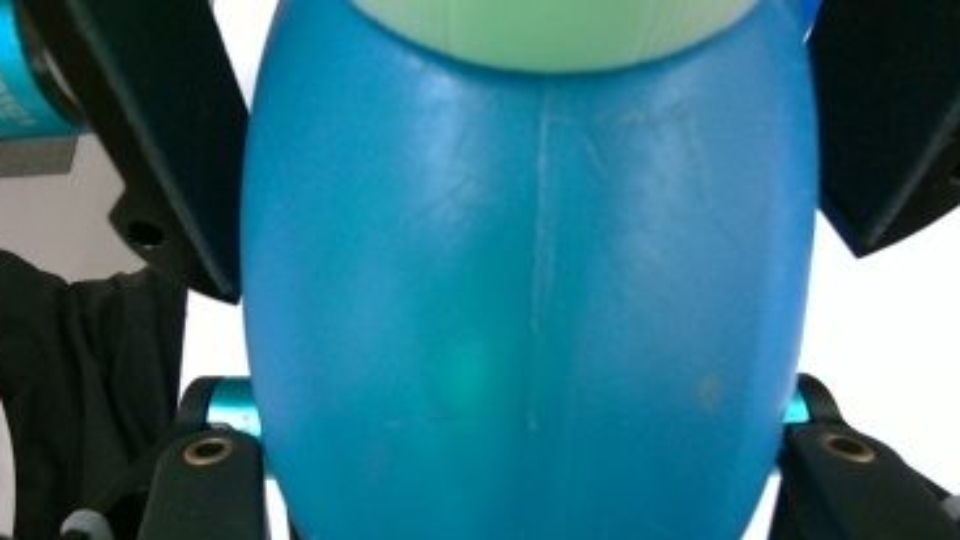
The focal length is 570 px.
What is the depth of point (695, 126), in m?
0.048
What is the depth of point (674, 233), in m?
0.050
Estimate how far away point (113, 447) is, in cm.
33.2
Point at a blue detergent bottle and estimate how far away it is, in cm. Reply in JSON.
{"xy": [528, 230], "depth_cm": 5.0}
